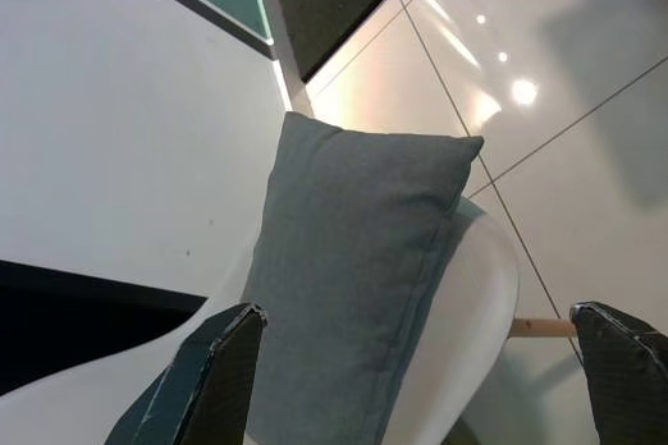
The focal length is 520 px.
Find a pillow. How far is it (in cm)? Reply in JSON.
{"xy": [351, 257], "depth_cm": 52.3}
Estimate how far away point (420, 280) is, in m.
0.547
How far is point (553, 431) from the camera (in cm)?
86.1
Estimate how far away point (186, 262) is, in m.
0.878
